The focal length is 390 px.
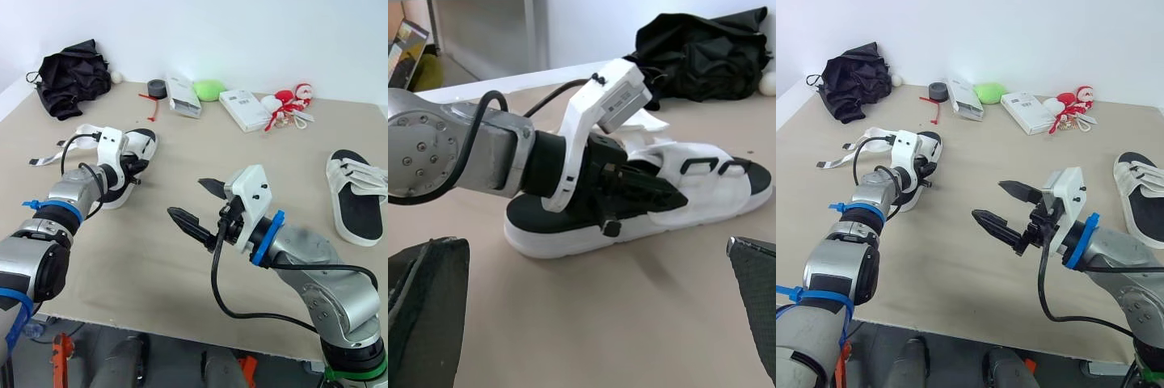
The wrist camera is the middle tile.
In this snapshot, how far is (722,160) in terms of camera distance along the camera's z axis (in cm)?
35.3

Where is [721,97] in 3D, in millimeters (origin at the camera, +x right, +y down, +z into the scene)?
(247, -172, 721)

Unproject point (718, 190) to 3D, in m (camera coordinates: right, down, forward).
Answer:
(0.122, -0.003, 0.360)

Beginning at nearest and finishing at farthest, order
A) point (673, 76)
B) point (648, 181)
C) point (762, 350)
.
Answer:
point (762, 350), point (648, 181), point (673, 76)

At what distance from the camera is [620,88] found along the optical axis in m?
0.275

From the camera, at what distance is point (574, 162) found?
11.07 inches

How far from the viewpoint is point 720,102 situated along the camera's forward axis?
0.707 metres

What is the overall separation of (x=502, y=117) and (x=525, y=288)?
0.122 m

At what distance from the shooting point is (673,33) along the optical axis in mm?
741

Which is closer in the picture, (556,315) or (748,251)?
(748,251)

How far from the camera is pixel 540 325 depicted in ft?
0.834

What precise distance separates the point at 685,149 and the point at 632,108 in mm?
76

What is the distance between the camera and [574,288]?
0.934 feet

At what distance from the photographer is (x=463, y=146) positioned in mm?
246

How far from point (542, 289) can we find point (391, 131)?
14.6cm

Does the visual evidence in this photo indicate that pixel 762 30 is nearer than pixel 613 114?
No

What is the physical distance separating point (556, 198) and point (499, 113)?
0.073m

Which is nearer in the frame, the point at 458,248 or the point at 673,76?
the point at 458,248

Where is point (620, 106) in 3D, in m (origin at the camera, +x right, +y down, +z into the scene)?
(0.027, -0.062, 0.284)

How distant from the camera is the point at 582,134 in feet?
0.911

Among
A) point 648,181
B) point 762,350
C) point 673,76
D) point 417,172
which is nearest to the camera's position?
point 762,350

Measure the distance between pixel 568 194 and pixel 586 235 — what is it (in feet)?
0.152

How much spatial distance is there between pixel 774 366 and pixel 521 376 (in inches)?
6.75
